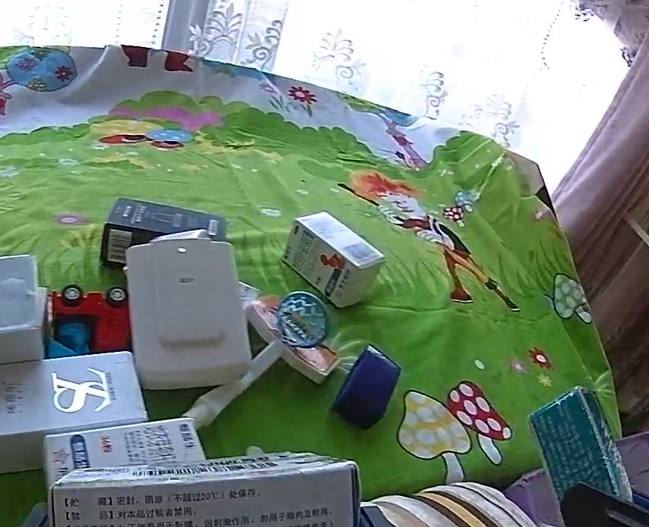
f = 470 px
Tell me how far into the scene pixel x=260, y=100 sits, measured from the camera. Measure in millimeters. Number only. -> 664
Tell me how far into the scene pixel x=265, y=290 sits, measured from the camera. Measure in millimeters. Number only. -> 350
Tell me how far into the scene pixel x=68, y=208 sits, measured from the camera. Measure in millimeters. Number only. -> 353
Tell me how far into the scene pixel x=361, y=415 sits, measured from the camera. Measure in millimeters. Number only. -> 276
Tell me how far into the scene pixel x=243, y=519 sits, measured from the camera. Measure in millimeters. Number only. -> 90
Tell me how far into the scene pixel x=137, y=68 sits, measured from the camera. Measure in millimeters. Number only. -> 596
